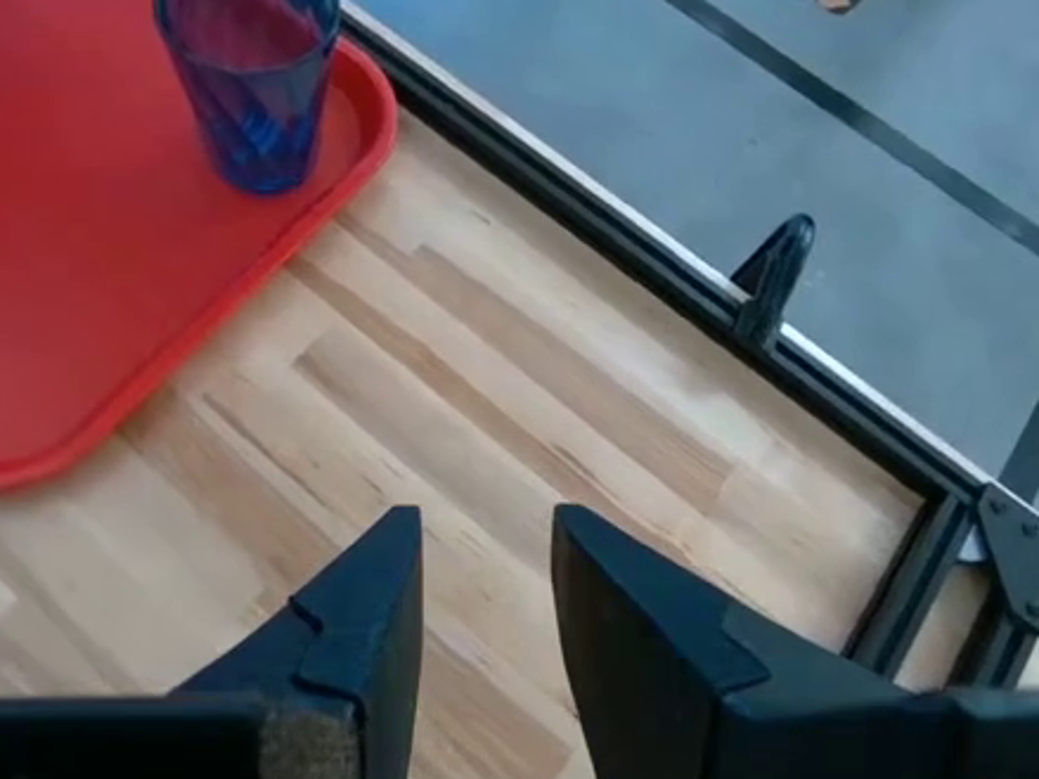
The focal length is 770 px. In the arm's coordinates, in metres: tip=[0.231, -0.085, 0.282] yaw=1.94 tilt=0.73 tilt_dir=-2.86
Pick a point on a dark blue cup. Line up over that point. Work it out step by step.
Dark blue cup: pixel (249, 27)
Going straight down, the gripper lands at: (401, 654)
Offset right in the image ≈ -0.090 m
Offset up in the image ≈ 0.323 m
Image right, in the arm's axes = (cos(yaw), sin(yaw)) = (cos(1.94), sin(1.94)) = (-0.361, 0.933)
Image up, in the arm's axes = (-sin(yaw), cos(yaw)) = (-0.933, -0.361)
Move = offset right × image right + offset up × image up = -0.090 × (-0.361, 0.933) + 0.323 × (-0.933, -0.361) = (-0.269, -0.201) m
Goal = tip + move = (0.231, -0.085) + (-0.269, -0.201) = (-0.038, -0.286) m
Length of the move = √((-0.269)² + (-0.201)²) = 0.336 m
Lined up before the move (within 0.02 m)? 0.336 ≥ 0.02, so no
